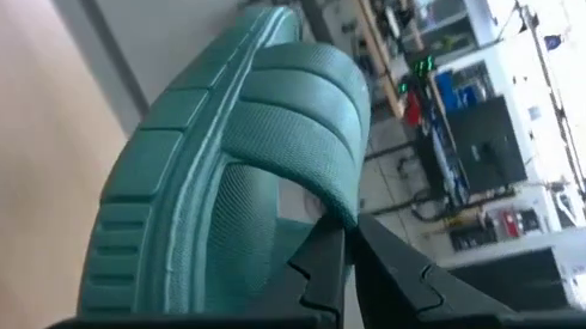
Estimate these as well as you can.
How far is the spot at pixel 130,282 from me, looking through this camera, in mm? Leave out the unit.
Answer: 91
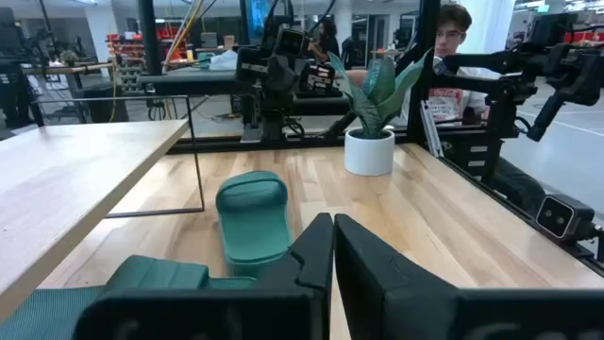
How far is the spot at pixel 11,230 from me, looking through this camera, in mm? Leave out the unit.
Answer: 176
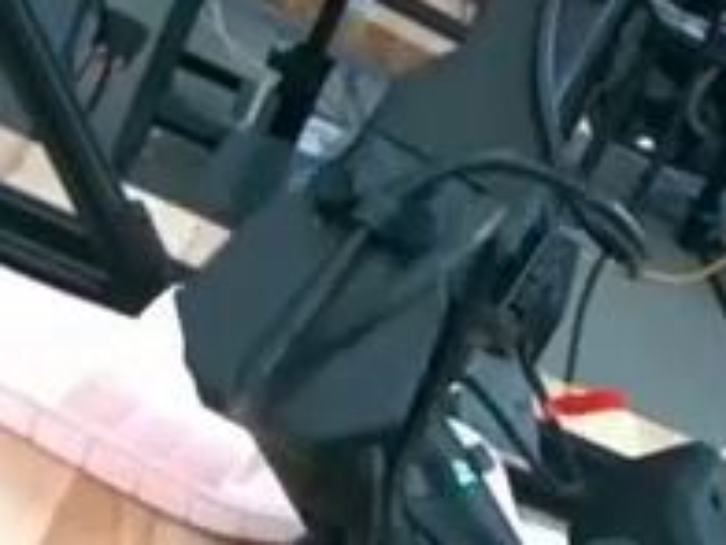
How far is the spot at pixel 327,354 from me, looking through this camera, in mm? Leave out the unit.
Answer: 313
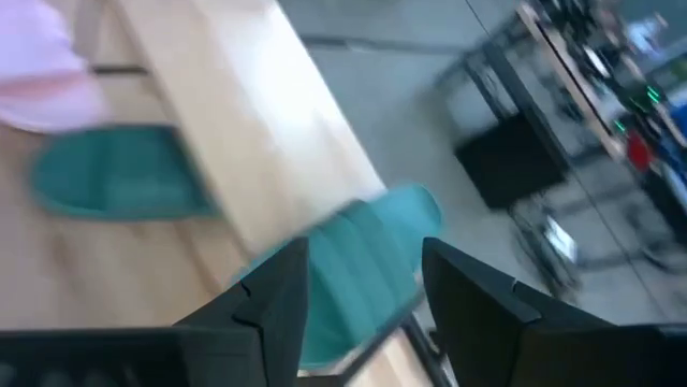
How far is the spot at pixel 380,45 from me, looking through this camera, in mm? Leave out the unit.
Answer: 2675
